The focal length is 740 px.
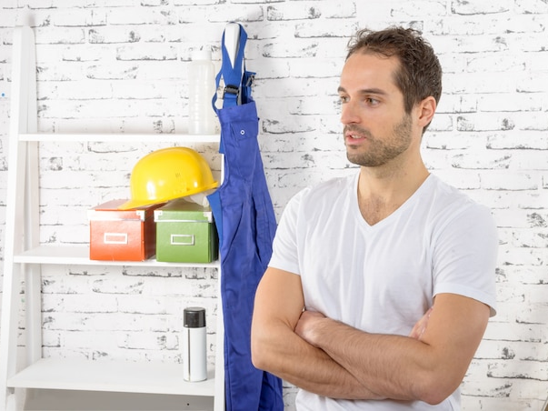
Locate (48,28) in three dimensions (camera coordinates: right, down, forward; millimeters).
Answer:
(-981, -769, 3238)

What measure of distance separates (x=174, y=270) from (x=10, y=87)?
3.58 ft

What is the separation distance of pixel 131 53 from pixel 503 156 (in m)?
1.63

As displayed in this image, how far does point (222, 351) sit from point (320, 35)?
4.46 feet

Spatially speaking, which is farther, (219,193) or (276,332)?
(219,193)

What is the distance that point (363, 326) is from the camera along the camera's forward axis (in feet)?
5.90

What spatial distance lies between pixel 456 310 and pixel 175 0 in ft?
6.63

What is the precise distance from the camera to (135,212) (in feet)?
9.50

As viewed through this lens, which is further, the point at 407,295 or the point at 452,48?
the point at 452,48

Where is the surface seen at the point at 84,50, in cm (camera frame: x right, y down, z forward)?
(-82, -67, 324)

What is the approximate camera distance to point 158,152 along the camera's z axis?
298 centimetres

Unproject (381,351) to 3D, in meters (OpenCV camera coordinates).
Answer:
(0.24, 0.33, 1.69)

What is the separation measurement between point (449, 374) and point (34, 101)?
89.9 inches

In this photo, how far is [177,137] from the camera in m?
2.92

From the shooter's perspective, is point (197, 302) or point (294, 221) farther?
point (197, 302)

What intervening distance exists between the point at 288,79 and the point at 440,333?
67.3 inches

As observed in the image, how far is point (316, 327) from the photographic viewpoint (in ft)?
5.92

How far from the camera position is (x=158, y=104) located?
10.6 feet

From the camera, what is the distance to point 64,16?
3.23 metres

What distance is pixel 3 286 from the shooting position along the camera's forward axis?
3155 mm

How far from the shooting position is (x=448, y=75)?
304 centimetres
